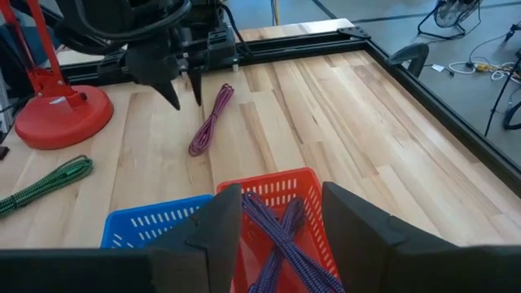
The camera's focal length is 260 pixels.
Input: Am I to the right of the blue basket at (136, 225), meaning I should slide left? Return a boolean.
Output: True
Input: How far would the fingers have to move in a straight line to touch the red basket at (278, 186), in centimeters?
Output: I'd put it at 20.8 centimeters.
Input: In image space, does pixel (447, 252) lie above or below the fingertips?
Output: Pixel (447, 252) appears below the fingertips in the shot.
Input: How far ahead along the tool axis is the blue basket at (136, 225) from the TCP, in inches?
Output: Close to 5.7 inches.
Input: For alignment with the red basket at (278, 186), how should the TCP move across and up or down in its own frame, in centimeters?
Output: Go 1.3 centimeters right and 9.8 centimeters down.
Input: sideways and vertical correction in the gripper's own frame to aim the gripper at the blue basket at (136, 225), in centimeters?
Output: Shift 14.4 centimeters left and 12.4 centimeters down.
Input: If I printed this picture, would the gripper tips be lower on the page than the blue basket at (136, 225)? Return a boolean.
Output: False.
